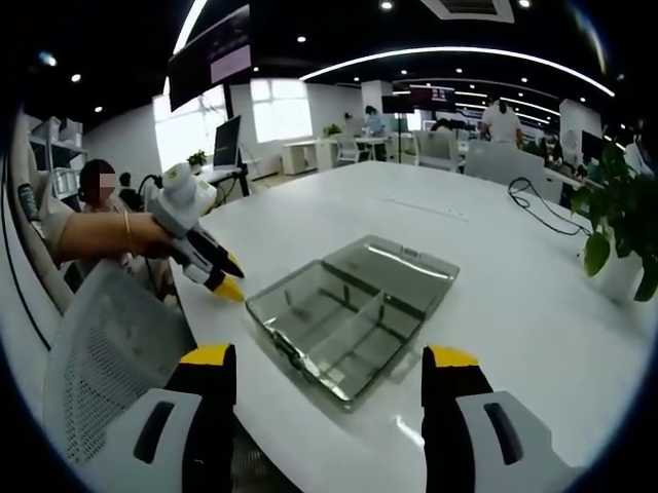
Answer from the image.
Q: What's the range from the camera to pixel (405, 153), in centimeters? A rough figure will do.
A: about 406 centimeters
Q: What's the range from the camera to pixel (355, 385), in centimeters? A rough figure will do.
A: about 18 centimeters
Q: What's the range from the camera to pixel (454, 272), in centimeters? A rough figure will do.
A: about 26 centimeters
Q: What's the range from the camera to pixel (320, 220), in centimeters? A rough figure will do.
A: about 52 centimeters
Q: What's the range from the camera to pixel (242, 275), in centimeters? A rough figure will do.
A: about 34 centimeters
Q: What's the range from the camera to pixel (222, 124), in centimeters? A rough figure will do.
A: about 84 centimeters
